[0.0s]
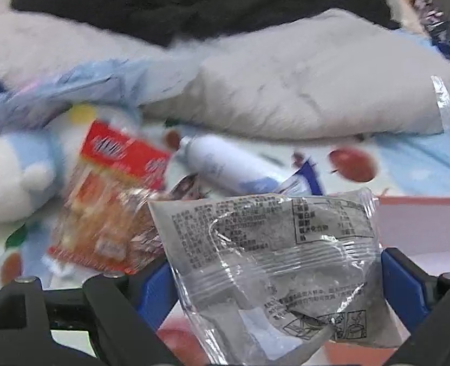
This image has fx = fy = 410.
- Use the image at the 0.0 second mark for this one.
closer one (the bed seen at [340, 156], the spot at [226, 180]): spot at [226, 180]
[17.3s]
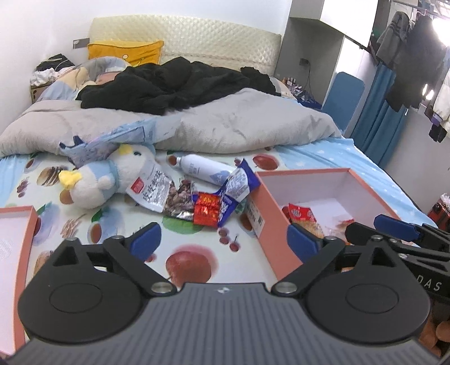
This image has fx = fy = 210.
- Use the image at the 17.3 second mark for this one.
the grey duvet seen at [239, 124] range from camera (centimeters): 73.0
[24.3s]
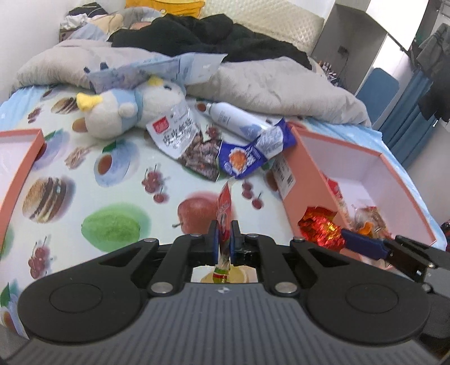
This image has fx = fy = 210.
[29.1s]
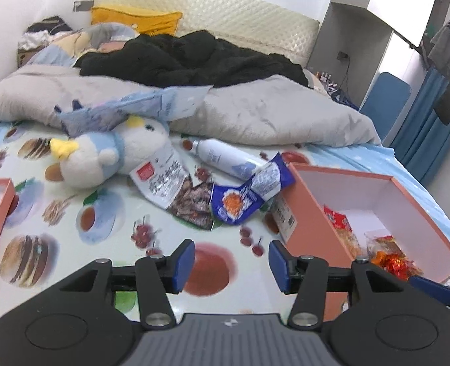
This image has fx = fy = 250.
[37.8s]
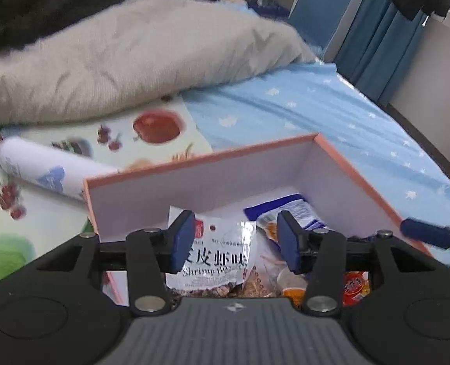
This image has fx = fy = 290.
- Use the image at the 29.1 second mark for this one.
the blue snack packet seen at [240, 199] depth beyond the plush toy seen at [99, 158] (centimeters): 10.5
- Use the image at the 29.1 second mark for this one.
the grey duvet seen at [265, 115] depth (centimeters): 71.4
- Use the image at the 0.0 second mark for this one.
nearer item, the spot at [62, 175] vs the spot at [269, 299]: spot at [269, 299]
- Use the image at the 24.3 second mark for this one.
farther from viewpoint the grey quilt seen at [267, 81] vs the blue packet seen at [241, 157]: grey quilt
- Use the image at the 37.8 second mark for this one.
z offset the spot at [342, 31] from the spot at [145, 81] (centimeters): 148.3
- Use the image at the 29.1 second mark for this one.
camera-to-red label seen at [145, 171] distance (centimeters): 43.4
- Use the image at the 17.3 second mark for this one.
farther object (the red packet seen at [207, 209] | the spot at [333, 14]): spot at [333, 14]
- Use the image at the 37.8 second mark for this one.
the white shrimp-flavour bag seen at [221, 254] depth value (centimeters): 34.3
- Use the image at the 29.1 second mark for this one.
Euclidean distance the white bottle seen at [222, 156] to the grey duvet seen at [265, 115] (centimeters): 26.2
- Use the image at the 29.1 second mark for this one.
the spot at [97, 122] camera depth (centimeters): 40.9
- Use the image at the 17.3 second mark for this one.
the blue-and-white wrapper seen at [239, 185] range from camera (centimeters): 44.9
